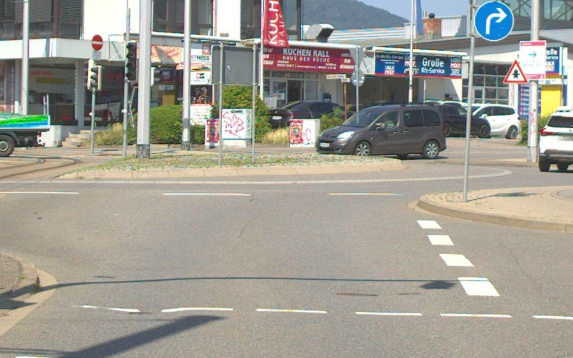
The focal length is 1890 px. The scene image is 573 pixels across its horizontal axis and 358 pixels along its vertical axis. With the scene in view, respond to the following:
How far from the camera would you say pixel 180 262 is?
18.7 metres

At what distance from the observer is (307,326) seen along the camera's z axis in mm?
13475

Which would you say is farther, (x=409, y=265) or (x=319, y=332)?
(x=409, y=265)

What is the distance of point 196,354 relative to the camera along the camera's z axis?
1187cm

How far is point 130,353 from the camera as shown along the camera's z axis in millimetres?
11716

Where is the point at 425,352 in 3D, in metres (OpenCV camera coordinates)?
(0.91, 1.13, 12.38)

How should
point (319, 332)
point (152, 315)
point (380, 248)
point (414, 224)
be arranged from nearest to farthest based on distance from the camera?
point (319, 332) → point (152, 315) → point (380, 248) → point (414, 224)

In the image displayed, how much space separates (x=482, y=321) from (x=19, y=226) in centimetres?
1061

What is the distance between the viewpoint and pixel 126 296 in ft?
49.8

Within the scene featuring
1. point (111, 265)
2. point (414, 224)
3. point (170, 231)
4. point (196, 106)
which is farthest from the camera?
point (196, 106)

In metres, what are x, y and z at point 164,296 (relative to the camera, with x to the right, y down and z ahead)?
(-0.98, 0.94, 15.23)

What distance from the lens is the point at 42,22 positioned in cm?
7244

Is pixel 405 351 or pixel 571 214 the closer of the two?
pixel 405 351

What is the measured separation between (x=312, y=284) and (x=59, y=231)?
266 inches

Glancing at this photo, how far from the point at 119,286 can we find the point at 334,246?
18.7 feet

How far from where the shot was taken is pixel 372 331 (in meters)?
13.3

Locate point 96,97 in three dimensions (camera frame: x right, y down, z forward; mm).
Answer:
(-7795, -3335, 77213)

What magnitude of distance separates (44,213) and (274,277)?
9.40m

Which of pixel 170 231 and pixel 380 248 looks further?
pixel 170 231

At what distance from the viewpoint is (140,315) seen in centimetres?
1407

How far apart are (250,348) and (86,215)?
13.8 metres

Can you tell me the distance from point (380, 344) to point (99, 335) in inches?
73.4

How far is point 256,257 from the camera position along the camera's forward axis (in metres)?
19.5
